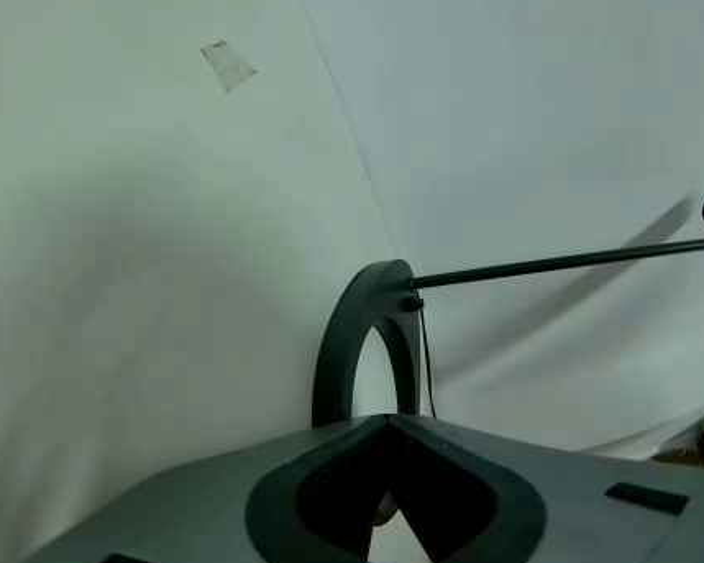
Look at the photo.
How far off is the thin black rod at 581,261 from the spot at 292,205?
I get 21 cm.
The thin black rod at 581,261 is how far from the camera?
Depth: 15 cm.
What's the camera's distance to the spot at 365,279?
It's roughly 16 cm from the lens.
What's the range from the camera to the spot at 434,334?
Approximately 34 cm.
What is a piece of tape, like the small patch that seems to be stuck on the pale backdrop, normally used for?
Sticking or holding things together
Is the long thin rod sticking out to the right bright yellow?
No, the long thin rod is black.
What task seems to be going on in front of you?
It's not clear from this view, as your gripper isn't holding anything and only a dark arch-shaped object with a rod stands before a pale backdrop.
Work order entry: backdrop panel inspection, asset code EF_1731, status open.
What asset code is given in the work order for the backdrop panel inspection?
EF_1731
